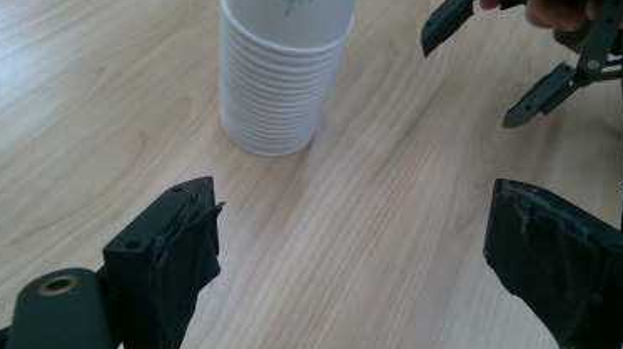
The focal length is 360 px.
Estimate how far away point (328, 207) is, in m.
0.250
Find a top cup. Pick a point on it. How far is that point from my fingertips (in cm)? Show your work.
Where the fingertips would meet: at (348, 214), depth ~ 11.2 cm
Top cup: at (299, 22), depth ~ 16.8 cm
Forward = object depth - fingertip depth = 16.8 - 11.2 = 5.6 cm
Right of the fingertips ~ -1.7 cm
Down from the fingertips ~ -8.6 cm
Distance = sqrt(forward**2 + right**2 + down**2) = sqrt(5.6**2 + (-1.7)**2 + (-8.6)**2) = 10.4 cm
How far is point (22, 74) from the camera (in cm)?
24.9
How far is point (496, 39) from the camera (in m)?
0.399
